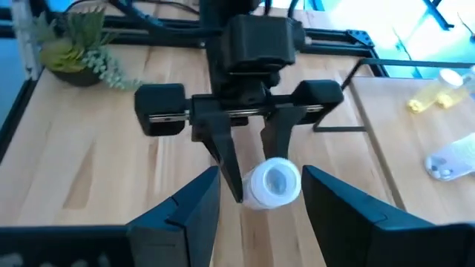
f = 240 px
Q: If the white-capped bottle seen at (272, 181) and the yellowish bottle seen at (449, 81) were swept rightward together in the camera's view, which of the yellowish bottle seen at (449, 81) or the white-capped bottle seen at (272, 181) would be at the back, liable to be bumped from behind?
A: The white-capped bottle
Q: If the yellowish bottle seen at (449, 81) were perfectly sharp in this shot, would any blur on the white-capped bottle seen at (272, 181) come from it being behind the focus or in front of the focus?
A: In front of the focus
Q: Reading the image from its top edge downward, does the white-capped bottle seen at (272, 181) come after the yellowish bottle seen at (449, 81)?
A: Yes
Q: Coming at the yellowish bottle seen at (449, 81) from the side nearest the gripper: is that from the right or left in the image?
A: Left
